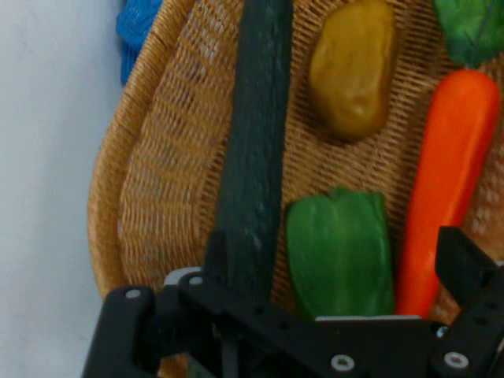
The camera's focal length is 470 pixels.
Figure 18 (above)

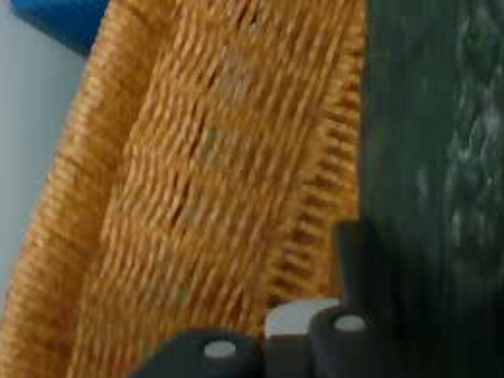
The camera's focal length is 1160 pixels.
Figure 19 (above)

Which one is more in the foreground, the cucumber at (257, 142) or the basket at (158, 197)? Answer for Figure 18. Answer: the cucumber
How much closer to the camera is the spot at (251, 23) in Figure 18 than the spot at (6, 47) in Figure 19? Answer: 10.8 inches
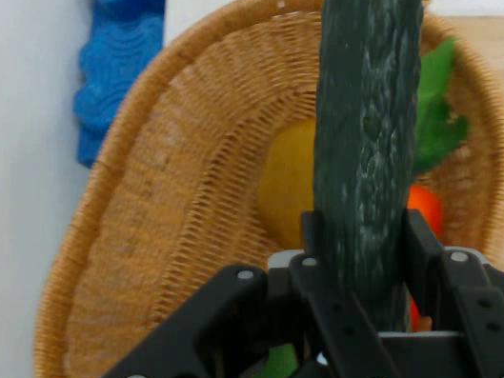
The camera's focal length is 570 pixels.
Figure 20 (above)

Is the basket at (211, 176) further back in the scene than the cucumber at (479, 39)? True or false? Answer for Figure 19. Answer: true
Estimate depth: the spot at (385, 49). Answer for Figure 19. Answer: approximately 7.1 inches
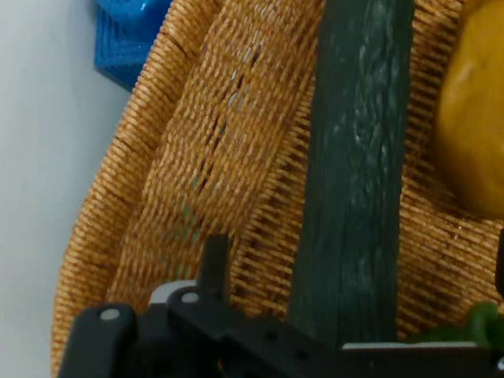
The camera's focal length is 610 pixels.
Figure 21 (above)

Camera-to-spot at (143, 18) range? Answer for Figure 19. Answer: approximately 13.3 inches
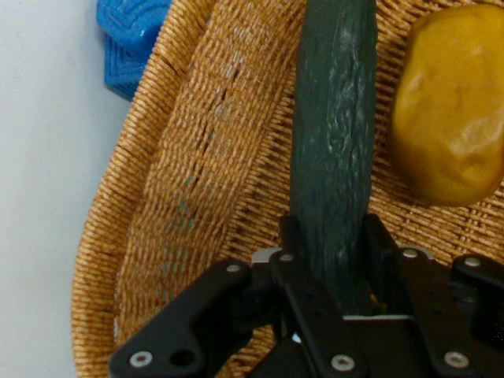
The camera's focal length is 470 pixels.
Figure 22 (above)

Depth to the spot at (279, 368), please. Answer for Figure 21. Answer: approximately 4.2 inches
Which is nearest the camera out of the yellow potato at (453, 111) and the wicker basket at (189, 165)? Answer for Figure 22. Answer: the yellow potato
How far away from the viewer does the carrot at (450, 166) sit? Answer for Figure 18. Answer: approximately 11.7 inches
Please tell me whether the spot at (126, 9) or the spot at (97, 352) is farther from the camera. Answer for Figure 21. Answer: the spot at (126, 9)
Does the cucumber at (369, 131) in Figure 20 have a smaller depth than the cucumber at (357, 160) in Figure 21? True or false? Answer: true
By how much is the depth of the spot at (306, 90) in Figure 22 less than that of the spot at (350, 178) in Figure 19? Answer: 7.6 inches
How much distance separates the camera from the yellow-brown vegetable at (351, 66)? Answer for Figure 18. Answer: approximately 12.4 inches
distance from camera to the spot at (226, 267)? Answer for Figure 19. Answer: approximately 14.9 inches
